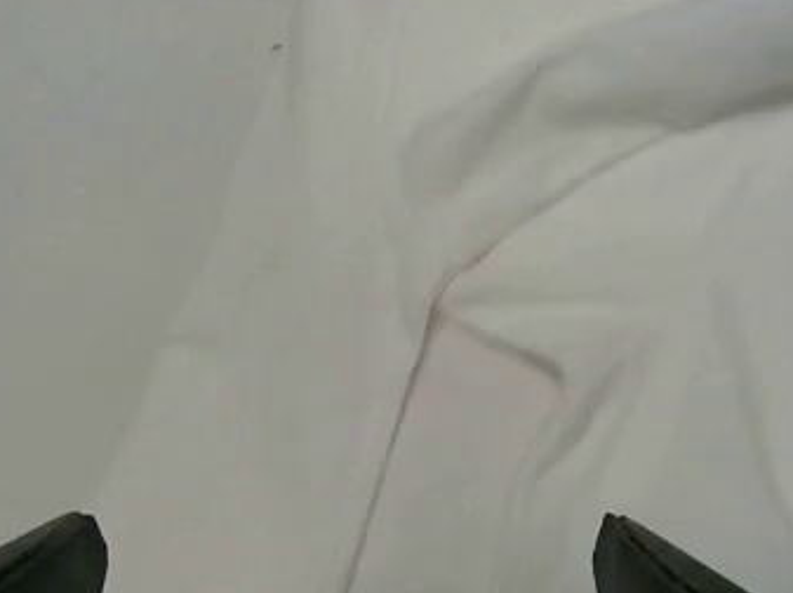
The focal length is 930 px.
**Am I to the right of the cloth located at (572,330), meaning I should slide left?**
No

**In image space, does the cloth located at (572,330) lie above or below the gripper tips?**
Above

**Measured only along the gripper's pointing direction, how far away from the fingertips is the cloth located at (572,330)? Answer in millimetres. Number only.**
161

